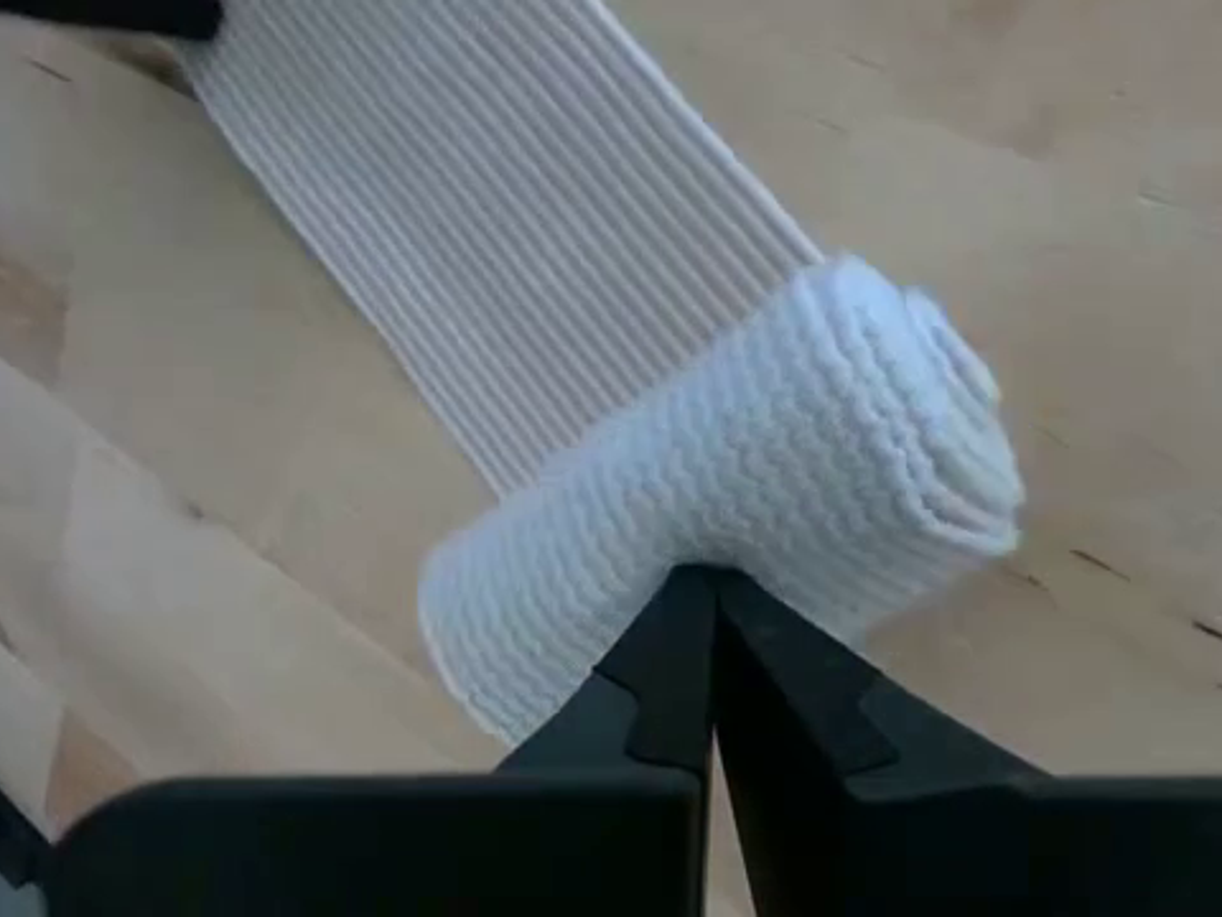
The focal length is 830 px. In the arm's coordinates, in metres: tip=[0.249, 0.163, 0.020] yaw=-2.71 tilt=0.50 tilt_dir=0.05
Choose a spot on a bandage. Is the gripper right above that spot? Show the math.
Bandage: at (787, 472)
Where the gripper would land: (783, 543)
Offset right in the picture ~ 0.009 m
Offset up in the picture ~ 0.018 m
Picture right, in the arm's axes = (cos(yaw), sin(yaw)) = (cos(-2.71), sin(-2.71)) = (-0.908, -0.418)
Picture up, in the arm's axes = (-sin(yaw), cos(yaw)) = (0.418, -0.908)
Move = offset right * picture right + offset up * picture up = 0.009 * (-0.908, -0.418) + 0.018 * (0.418, -0.908) = (-0.001, -0.020) m
Target = tip + move = (0.249, 0.163) + (-0.001, -0.020) = (0.248, 0.143) m
Length of the move = sqrt((-0.001)**2 + (-0.020)**2) = 0.02002 m
Lined up (within 0.02 m)? 0.02002 >= 0.02, so no
